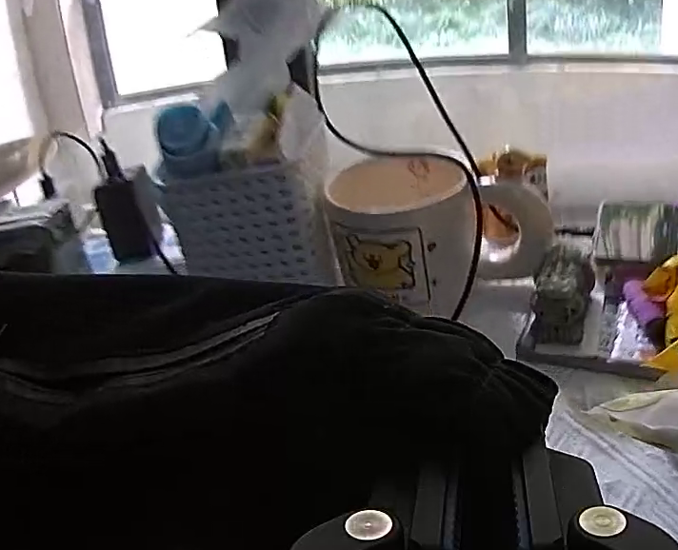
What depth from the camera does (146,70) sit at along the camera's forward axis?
6.807 ft

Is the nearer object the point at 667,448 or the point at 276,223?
the point at 667,448

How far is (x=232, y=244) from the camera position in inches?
14.69

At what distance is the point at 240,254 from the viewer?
0.376 metres

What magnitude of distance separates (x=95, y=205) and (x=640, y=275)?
406mm

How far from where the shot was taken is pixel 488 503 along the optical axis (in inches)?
3.88

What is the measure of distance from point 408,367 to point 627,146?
205.8 centimetres

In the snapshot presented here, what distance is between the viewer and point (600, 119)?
182.7 centimetres

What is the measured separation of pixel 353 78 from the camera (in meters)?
1.874

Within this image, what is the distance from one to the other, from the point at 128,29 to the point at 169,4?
0.652 feet

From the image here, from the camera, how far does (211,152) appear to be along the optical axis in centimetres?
34.2

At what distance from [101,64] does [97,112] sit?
0.189 m

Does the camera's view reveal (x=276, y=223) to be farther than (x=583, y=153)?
No

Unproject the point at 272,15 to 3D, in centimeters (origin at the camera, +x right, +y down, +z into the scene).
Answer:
(-5.5, -18.5, 39.7)

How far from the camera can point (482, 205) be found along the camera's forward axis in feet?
1.149

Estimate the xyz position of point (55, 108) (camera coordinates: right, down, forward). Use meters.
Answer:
(-1.114, -0.604, 2.010)

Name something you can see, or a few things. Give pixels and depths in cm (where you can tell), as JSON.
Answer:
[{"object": "black pants", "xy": [88, 409]}, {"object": "white perforated basket", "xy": [249, 219], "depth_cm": 36.1}, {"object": "cream mug", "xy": [397, 228], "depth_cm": 34.6}]

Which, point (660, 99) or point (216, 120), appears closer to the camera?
point (216, 120)
